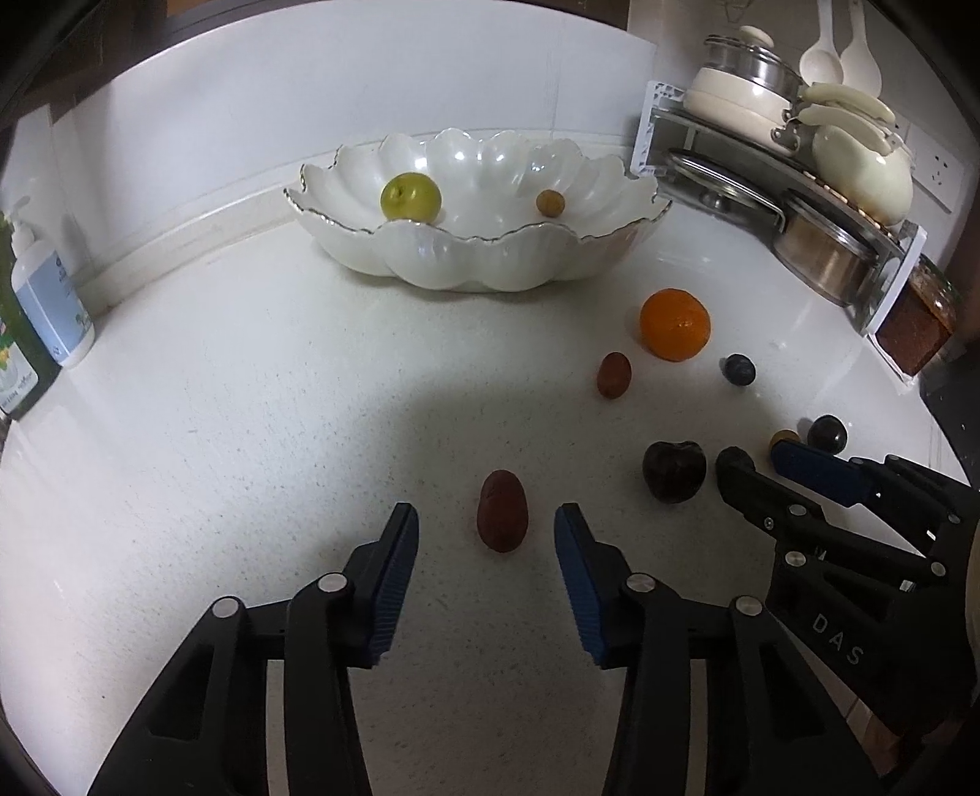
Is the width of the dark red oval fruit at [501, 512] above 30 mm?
nope
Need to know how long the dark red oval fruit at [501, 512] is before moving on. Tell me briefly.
32 mm.
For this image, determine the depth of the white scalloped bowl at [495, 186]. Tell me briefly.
Somewhere near 332 mm.
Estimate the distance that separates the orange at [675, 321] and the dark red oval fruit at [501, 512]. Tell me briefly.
About 146 mm, straight-line.
